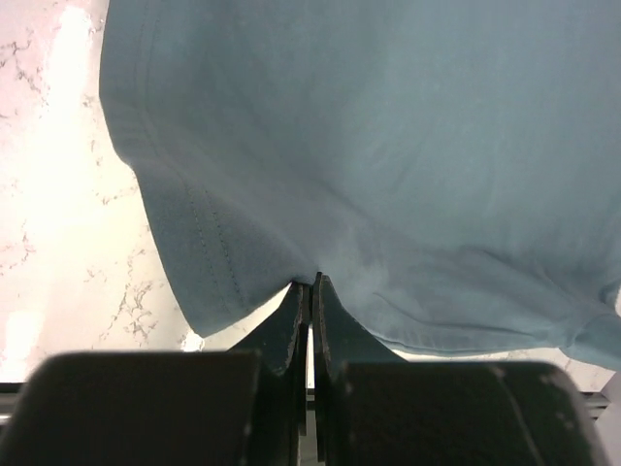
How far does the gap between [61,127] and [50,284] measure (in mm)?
104

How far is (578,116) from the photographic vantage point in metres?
0.359

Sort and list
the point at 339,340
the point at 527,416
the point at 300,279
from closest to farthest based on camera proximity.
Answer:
the point at 527,416 → the point at 339,340 → the point at 300,279

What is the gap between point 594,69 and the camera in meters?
0.338

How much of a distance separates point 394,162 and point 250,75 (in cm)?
13.1

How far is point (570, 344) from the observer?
16.43 inches

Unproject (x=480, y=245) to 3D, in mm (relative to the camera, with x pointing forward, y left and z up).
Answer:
(387, -168, -11)

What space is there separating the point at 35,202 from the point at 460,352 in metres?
0.387

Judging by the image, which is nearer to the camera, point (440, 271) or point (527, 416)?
point (527, 416)

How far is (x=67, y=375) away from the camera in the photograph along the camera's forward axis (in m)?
0.033

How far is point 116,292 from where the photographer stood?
26.5 cm

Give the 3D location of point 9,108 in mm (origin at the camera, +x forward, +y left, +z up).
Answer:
(197, 160, 66)

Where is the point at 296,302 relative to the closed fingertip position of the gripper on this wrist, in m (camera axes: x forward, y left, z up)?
(-0.040, 0.004, -0.001)

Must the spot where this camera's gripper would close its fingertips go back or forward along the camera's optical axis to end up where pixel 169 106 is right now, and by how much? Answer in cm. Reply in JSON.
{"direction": "forward", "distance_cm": 8.0}

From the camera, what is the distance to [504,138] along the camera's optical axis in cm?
33.7

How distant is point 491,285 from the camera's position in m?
0.394

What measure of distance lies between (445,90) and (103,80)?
0.237 metres

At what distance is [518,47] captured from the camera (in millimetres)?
300

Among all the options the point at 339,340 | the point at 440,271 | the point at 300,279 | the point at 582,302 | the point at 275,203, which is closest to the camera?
the point at 339,340

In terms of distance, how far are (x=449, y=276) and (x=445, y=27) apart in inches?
8.58

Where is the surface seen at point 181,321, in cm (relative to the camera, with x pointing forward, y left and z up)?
(29.5, 10.4, -6.8)

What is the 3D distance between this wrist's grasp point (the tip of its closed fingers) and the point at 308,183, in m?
0.149

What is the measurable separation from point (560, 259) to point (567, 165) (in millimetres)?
122

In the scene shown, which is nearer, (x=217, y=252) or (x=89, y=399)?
(x=89, y=399)

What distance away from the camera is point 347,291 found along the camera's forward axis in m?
0.337

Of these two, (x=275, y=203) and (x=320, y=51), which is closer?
(x=320, y=51)

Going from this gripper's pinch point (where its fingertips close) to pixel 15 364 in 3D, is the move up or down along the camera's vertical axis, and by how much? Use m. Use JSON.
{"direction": "down", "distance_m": 0.071}
